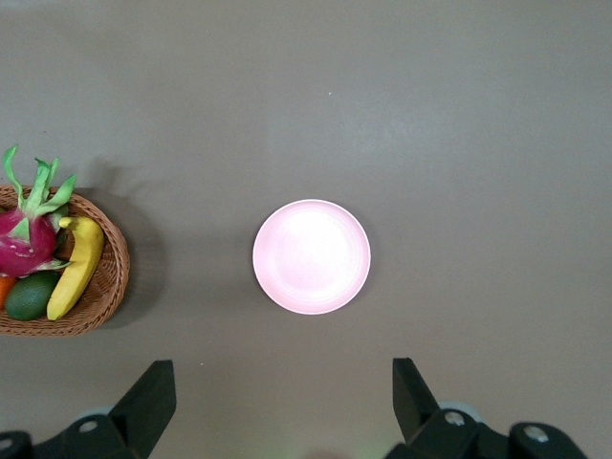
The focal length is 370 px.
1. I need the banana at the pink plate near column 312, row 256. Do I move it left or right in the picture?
Right.
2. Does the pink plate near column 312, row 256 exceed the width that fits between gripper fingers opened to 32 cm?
No.
